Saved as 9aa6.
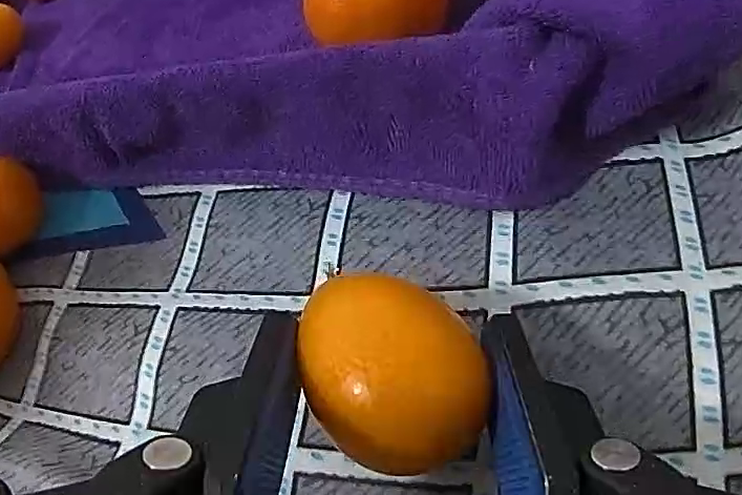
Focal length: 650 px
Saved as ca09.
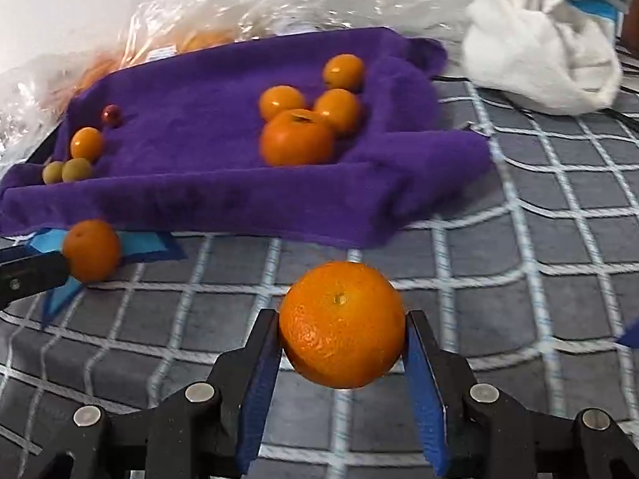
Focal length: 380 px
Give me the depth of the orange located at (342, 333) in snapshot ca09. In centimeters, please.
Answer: 10.2
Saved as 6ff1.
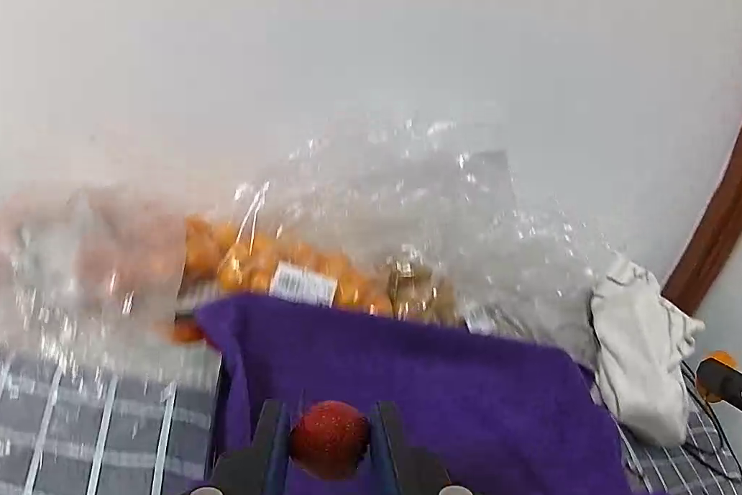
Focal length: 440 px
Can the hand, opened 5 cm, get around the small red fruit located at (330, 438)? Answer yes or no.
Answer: Yes
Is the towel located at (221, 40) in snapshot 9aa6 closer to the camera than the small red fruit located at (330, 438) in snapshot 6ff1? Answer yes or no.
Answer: No
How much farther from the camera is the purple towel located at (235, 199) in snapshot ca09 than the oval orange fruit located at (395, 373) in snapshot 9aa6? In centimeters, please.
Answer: 9.8
